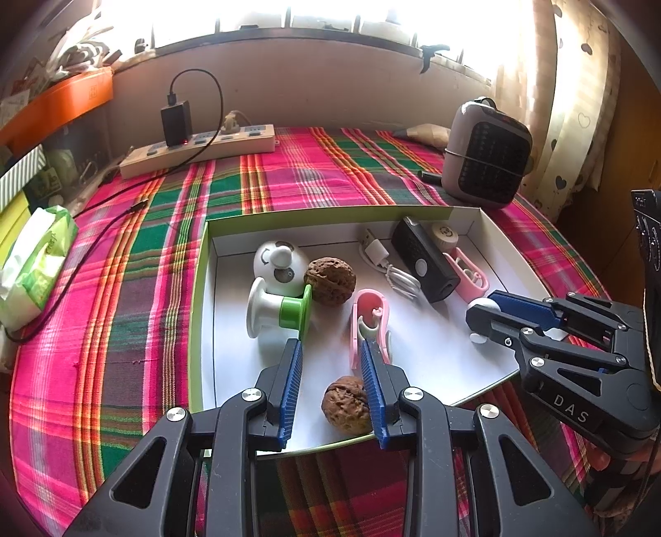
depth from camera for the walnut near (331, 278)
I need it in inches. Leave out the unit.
5.7
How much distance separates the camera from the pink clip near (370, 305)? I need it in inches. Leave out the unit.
5.8
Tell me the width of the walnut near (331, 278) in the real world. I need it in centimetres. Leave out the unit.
3.0
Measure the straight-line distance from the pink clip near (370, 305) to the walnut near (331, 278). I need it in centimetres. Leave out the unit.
2.8
